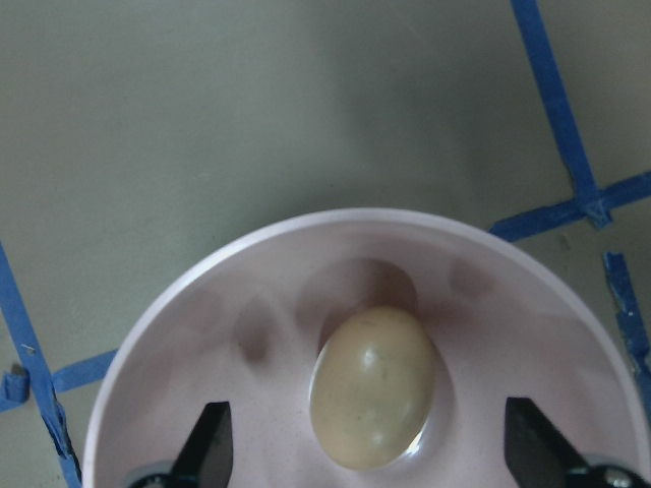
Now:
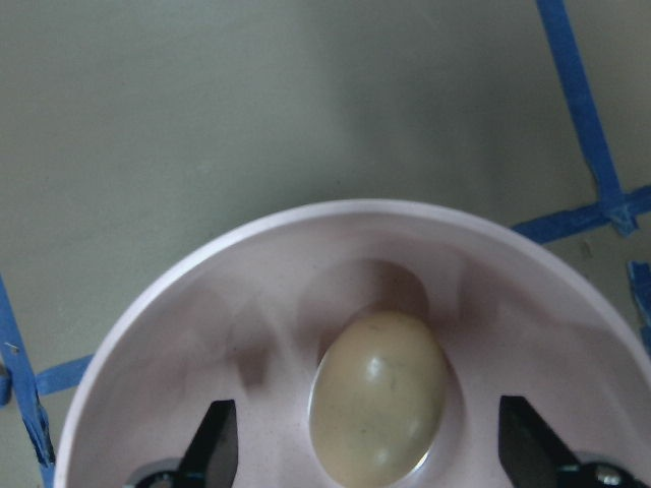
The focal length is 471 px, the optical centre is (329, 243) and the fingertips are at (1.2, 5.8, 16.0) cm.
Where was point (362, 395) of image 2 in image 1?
[357, 385]
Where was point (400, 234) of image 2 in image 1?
[389, 234]
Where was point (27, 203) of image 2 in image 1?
[38, 213]
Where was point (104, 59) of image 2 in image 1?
[106, 74]
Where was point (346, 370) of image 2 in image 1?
[341, 362]
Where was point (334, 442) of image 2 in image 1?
[332, 428]
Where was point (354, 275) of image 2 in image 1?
[349, 272]
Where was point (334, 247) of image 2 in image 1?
[330, 249]
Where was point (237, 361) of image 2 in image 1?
[242, 355]
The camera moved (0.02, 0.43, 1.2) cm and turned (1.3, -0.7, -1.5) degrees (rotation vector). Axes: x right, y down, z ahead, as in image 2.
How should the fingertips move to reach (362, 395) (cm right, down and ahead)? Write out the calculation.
Match in image 1: (357, 385)
Lens distortion: small
Without the rotation = (357, 385) rotated by (-1.3, 0.7, 1.5) degrees = (359, 398)
Shift in x = 359 - 362 = -3 px, too small to triangulate
Depth by eye: about 14.4 cm
Right of the camera = (x - centre x) * depth / focal length = (362 - 329) * 14.4 / 471 = 1.0 cm
Down from the camera = (y - centre y) * depth / focal length = (395 - 243) * 14.4 / 471 = 4.6 cm
From the fingertips = (right, down, depth) - fingertips = (1.0, 4.6, 14.4) - (1.2, 5.8, 16.0) = (-0.2, -1.2, -1.6) cm
Between the fingers? maybe
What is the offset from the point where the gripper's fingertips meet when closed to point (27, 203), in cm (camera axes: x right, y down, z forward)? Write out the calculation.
Match in image 1: (38, 213)
Lens distortion: small
Without the rotation = (38, 213) rotated by (-1.3, 0.7, 1.5) degrees = (47, 216)
Shift in x = 47 - 27 = 20 px
Pixels from centre = 47 - 329 = -282 px
Depth = (focal length * move right - pixels from centre * move ahead) / shift = (471 * 0.02 - (-282) * 1.2) / 20 = (9.42 - (-338.4)) / 20 = 347.82 / 20 = 17.4 cm
Right of the camera = (x - centre x) * depth / focal length = (27 - 329) * 17.4 / 471 = -11.2 cm
Down from the camera = (y - centre y) * depth / focal length = (203 - 243) * 17.4 / 471 = -1.5 cm
From the fingertips = (right, down, depth) - fingertips = (-11.2, -1.5, 17.4) - (1.2, 5.8, 16.0) = (-12.4, -7.3, 1.4) cm
Between the fingers? no
